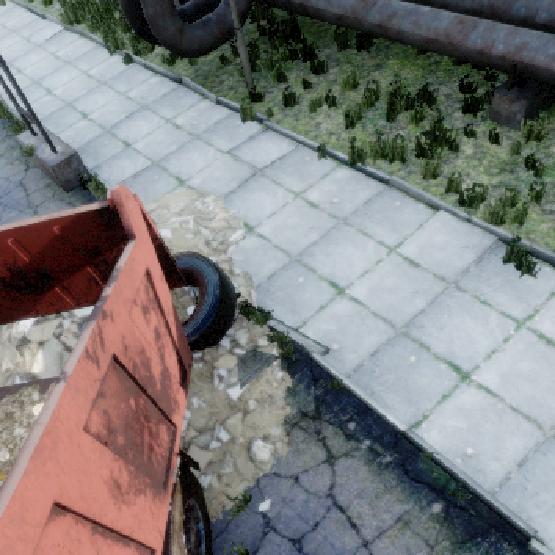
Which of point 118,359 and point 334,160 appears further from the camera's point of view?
point 334,160

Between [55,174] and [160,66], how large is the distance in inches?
180

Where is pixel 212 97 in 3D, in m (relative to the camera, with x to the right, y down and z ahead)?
(-1.38, -3.61, 10.98)

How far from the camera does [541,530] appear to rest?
4.59 meters

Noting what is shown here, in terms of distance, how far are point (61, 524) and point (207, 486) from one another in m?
3.48

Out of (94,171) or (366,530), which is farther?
(94,171)

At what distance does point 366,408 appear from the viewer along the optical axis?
5.74 metres

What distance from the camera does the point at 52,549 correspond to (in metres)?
1.96

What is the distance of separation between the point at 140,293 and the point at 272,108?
7457 millimetres

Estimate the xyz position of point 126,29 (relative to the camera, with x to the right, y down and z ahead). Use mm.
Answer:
(-4075, -6466, 14285)

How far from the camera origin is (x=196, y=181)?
9324 mm

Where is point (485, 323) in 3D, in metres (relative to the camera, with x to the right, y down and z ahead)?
(2.53, 0.61, 6.28)

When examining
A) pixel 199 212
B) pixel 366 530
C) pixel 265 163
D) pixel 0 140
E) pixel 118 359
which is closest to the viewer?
pixel 118 359

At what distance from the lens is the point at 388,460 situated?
5.28 meters

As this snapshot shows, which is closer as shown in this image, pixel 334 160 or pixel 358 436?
pixel 358 436

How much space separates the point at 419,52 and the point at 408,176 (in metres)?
3.70

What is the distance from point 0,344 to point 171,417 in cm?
449

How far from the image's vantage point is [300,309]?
6916 millimetres

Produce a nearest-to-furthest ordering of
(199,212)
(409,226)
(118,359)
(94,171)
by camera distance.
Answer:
(118,359), (409,226), (199,212), (94,171)

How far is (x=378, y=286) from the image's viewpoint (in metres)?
6.97

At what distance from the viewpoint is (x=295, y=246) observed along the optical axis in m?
7.76

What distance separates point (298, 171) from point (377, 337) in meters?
3.74

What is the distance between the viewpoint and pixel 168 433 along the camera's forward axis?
3.80 m
